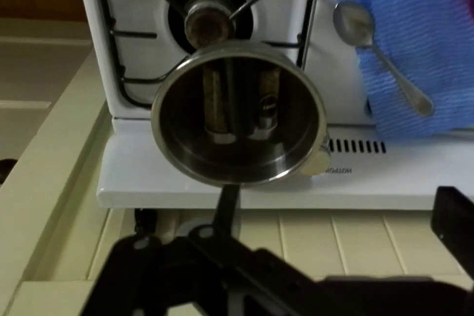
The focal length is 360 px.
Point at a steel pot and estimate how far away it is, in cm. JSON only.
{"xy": [239, 130], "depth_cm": 37.8}
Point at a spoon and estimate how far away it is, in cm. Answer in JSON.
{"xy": [355, 23], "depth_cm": 40.2}
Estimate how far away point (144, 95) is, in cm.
46.9
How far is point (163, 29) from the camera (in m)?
0.423
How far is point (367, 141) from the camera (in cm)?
50.6
